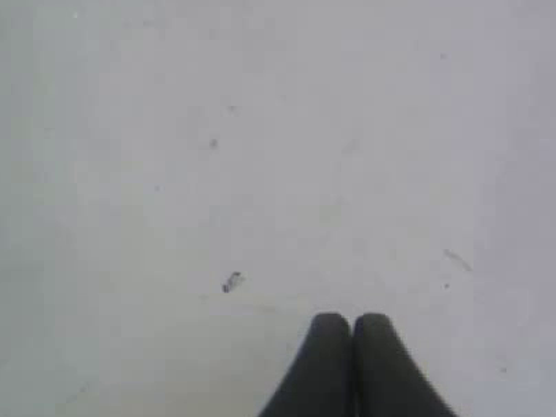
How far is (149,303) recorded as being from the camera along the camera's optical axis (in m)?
0.19

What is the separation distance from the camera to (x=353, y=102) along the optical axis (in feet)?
0.51

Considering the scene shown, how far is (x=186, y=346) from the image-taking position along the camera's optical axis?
189 mm

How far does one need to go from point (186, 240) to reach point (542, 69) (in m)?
0.10

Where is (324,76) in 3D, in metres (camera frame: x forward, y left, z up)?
(0.156, -0.011, 0.030)

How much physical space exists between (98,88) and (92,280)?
5.3 cm

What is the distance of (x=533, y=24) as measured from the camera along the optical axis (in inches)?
5.47

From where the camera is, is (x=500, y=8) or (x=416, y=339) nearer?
(x=500, y=8)

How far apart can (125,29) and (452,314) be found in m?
0.10

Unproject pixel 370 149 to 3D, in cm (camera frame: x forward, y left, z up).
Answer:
(15.7, -2.2, 1.4)

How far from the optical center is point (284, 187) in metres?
0.17

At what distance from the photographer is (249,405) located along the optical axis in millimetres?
189

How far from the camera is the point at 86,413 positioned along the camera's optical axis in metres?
0.21

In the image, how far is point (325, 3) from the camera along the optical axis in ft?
0.49

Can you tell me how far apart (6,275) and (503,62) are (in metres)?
0.14

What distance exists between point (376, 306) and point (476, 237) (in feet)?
0.10

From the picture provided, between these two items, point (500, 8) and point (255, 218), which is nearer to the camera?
point (500, 8)

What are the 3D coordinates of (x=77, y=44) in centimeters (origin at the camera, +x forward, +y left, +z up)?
(17.2, 4.8, 4.0)

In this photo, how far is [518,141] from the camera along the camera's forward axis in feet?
0.48

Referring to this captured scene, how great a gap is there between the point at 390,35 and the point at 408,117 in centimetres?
1.9

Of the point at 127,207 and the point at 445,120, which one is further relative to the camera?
the point at 127,207
